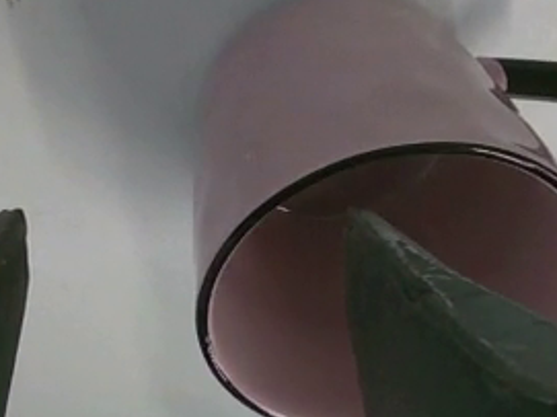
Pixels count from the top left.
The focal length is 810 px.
From the look of it, the spot at pixel (253, 335) is 20 centimeters from the camera.
From where the picture was taken, the spot at pixel (118, 171) is about 25 centimeters away.
Of the spot at pixel (531, 222) and the spot at pixel (391, 354), the lower depth value goes to the spot at pixel (391, 354).
In terms of distance to the camera, between the spot at pixel (75, 167) and the spot at pixel (245, 294) the larger belongs to the spot at pixel (75, 167).
The spot at pixel (103, 122) lies at roughly 24 centimeters from the camera.
Straight-line distance, the spot at pixel (531, 222) to the spot at pixel (103, 122): 12 centimeters.
